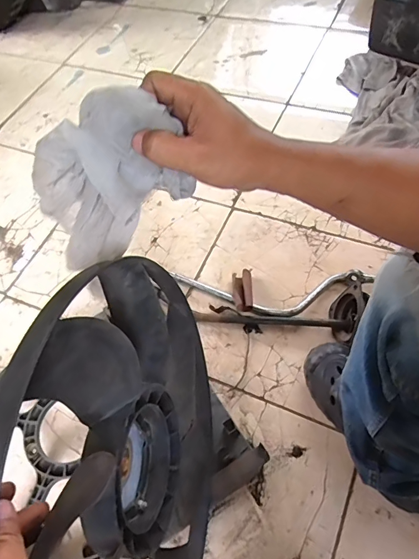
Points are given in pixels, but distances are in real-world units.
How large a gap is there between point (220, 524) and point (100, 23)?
1593 millimetres

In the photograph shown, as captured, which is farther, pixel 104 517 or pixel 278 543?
pixel 278 543

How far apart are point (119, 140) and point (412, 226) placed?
0.757ft

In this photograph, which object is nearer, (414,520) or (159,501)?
(159,501)

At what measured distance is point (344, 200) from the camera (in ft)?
1.02

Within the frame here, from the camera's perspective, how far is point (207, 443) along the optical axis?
0.68m

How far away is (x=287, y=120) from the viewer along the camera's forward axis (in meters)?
1.12

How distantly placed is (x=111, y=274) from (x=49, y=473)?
409 mm

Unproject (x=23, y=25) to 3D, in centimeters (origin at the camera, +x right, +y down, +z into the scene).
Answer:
(-65.0, -88.6, 140.5)

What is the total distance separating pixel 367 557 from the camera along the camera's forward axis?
0.60 meters

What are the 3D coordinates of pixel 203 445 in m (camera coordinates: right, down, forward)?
(-0.011, 0.275, 0.665)

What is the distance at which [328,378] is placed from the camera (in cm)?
69.2

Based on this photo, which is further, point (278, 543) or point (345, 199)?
point (278, 543)

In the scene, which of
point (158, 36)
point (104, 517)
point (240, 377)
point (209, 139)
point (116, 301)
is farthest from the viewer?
point (158, 36)

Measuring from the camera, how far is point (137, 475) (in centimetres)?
50.0

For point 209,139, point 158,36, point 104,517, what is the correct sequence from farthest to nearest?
point 158,36, point 104,517, point 209,139

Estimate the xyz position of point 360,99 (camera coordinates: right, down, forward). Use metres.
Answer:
(0.405, -0.483, 1.078)

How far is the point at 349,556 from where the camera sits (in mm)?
606

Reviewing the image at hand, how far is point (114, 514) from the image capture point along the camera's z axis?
0.38m

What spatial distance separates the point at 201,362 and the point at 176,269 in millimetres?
280

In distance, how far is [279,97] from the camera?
1.24 meters

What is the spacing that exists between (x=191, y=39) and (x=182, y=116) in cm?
119.1

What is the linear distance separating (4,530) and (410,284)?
0.35 m
